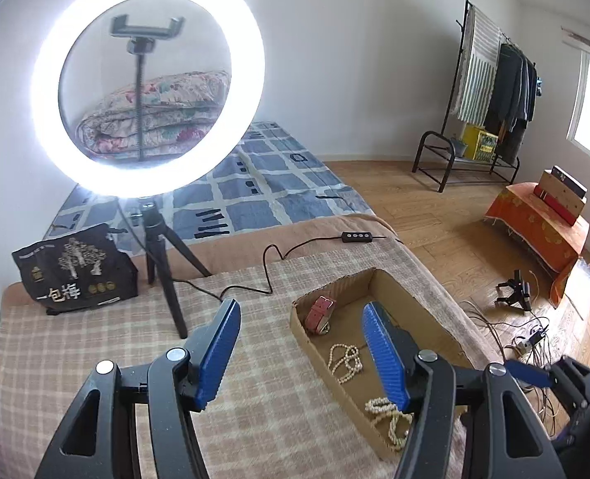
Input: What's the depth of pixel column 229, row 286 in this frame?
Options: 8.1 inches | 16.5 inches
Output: 16.5 inches
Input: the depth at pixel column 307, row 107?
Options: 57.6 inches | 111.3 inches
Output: 57.6 inches
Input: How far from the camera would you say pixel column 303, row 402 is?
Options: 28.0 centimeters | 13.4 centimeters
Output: 28.0 centimeters
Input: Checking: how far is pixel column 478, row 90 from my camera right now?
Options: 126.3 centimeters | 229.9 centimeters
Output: 126.3 centimeters
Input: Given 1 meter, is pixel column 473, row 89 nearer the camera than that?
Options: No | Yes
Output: No
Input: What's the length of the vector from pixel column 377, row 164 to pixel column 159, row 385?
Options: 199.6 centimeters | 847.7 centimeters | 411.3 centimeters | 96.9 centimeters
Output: 199.6 centimeters
